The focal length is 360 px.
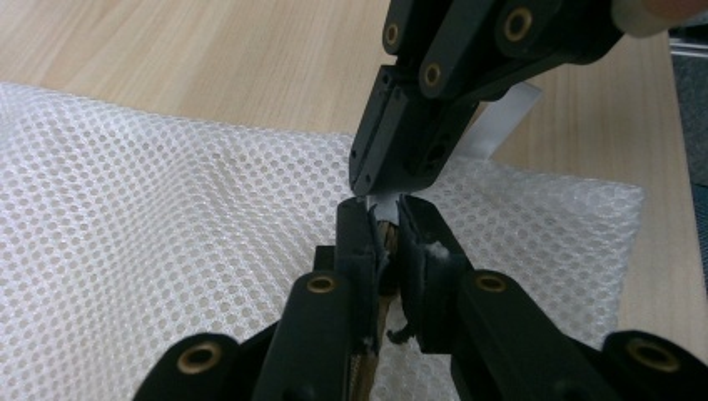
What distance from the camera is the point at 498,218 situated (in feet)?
0.393

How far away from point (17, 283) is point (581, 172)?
198mm

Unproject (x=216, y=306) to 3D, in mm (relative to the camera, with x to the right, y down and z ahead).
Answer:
(-42, 32, 109)

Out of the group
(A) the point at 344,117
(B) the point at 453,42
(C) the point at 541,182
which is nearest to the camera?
(B) the point at 453,42

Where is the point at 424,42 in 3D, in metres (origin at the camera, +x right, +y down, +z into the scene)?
(0.017, -0.039, 0.089)

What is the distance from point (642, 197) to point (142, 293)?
16.4cm

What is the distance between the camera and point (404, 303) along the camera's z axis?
0.282 ft

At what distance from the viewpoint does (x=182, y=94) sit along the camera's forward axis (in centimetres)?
15.5

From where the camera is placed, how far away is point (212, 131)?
14.1cm

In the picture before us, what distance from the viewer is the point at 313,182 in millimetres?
129

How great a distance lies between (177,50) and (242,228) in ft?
0.320

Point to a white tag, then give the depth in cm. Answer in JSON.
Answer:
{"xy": [500, 126], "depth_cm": 11.7}

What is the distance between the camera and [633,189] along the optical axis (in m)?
0.114

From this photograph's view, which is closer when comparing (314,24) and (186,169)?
(186,169)

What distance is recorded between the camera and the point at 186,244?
12.2 cm

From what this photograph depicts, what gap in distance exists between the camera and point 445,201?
0.389 ft

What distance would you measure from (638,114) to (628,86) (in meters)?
0.013

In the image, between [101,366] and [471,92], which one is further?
[101,366]
